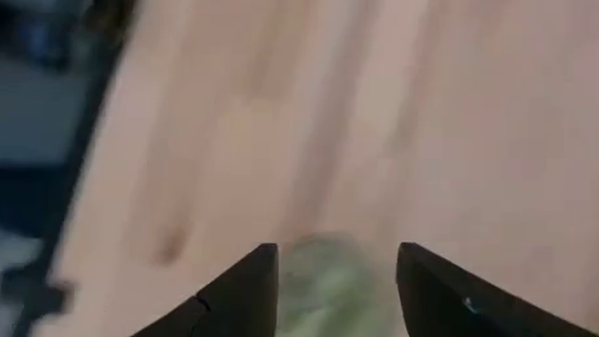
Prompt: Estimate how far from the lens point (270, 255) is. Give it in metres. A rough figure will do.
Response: ~0.10 metres

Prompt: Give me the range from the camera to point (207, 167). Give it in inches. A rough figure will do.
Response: ~13 inches

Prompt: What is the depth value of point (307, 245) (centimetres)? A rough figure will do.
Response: ~32 centimetres

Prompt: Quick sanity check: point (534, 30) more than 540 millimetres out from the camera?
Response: no

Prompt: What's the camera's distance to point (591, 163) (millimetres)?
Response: ~308 millimetres

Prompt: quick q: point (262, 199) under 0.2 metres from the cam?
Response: no

